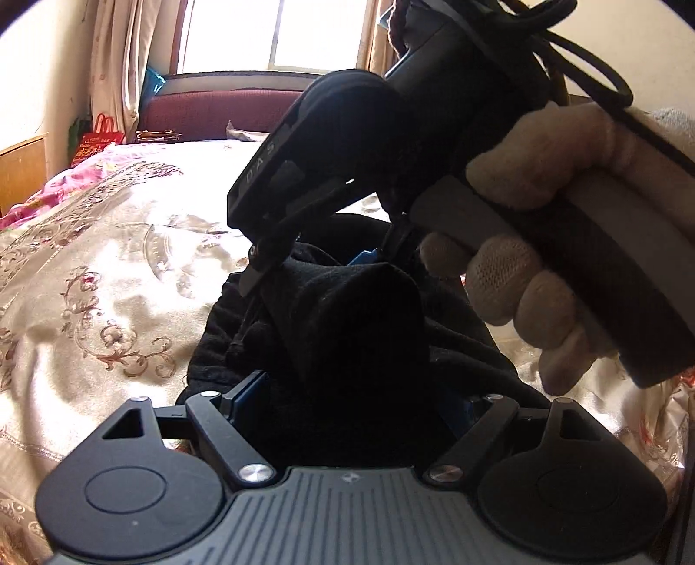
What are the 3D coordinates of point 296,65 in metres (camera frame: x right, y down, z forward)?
(-0.383, -1.717, 1.858)

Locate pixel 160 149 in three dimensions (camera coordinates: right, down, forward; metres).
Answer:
(-0.692, -0.565, 0.945)

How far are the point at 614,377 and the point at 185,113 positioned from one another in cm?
235.0

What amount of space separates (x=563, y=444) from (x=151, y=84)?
2.502 m

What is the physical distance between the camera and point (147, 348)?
227 millimetres

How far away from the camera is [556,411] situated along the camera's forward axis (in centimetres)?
7.9

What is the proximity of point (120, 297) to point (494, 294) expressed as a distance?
32.1 cm

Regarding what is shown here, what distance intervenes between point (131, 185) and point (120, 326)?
48.0 centimetres

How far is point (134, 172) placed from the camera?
0.662 m

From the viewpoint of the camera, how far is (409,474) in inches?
2.37

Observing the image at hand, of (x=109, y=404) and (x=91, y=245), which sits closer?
(x=109, y=404)

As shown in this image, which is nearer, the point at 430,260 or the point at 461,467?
the point at 461,467

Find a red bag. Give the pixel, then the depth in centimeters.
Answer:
[95,139], 141.3 centimeters

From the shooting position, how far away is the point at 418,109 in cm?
9.5

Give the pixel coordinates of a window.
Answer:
(278,34)

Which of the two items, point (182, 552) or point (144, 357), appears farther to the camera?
point (144, 357)

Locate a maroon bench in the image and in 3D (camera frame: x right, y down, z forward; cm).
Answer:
(216,113), at (-85.9, -123.1, 171.2)

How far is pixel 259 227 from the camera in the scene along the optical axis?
0.135 metres

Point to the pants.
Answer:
(347, 313)

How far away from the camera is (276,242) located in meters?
0.142

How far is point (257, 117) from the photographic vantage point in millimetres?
1797
